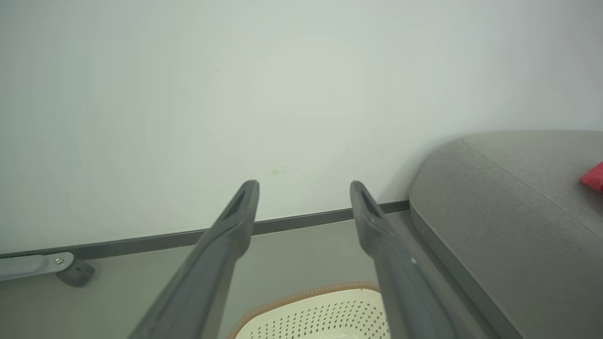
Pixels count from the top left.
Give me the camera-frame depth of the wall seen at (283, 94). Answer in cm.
Maybe 42.6 cm.
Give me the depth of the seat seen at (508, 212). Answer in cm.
Maybe 41.5 cm.
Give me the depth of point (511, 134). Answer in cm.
Maybe 54.9 cm.
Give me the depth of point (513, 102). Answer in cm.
Maybe 59.3 cm.
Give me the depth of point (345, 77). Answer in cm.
Maybe 43.9 cm.
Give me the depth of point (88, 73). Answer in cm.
Maybe 32.0 cm.
